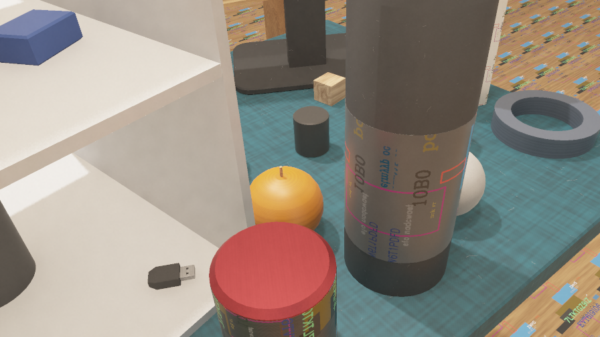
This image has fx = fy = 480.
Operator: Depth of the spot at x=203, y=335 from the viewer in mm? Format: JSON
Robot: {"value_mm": 367}
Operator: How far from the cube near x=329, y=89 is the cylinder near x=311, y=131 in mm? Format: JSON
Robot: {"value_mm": 119}
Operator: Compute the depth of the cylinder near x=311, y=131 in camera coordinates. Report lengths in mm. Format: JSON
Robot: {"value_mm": 522}
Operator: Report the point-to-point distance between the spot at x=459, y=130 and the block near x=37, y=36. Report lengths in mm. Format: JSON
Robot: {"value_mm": 267}
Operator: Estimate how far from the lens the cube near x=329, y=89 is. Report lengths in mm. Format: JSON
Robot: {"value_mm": 620}
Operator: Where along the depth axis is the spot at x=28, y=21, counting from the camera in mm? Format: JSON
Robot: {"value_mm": 310}
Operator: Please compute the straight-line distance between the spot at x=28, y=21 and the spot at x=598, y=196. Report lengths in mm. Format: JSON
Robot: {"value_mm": 508}
